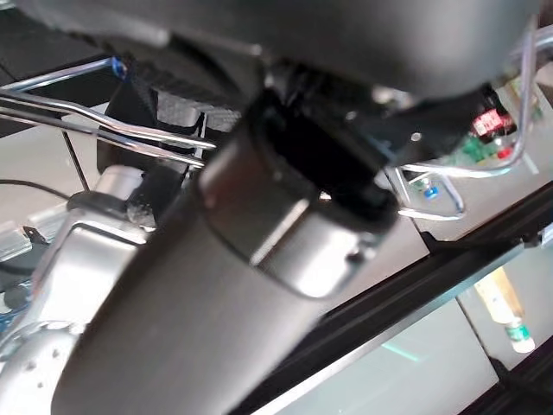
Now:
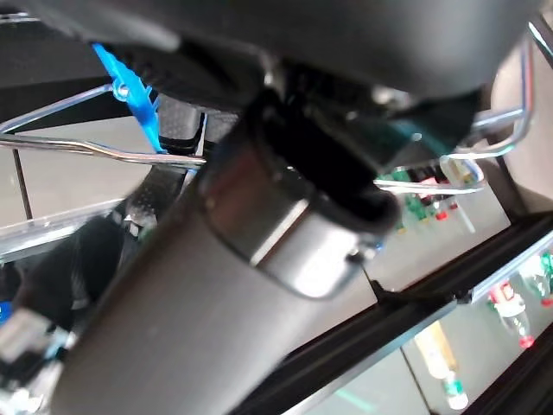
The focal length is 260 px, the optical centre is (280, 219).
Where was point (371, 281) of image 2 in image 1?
[421, 232]
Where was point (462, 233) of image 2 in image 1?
[525, 174]
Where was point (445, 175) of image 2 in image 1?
[505, 109]
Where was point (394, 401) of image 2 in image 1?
[450, 349]
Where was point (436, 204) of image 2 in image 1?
[498, 140]
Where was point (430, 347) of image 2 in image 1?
[493, 293]
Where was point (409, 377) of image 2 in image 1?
[466, 325]
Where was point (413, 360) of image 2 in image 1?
[470, 309]
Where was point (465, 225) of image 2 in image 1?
[527, 166]
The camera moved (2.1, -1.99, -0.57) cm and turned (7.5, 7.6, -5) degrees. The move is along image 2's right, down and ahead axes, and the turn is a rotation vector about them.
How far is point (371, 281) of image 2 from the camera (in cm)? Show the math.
In image 1: (421, 232)
Lens distortion: small
Without the rotation = (421, 232) rotated by (-7.5, -7.6, 5) degrees = (378, 275)
Shift in x = 378 - 371 = 7 px, too small to triangulate
Depth ≈ 84.3 cm
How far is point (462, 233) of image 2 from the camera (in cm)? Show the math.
In image 1: (525, 174)
Lens distortion: small
Without the rotation = (525, 174) rotated by (-7.5, -7.6, 5) degrees = (466, 229)
Shift in x = 466 - 462 = 4 px, too small to triangulate
Depth ≈ 101.9 cm
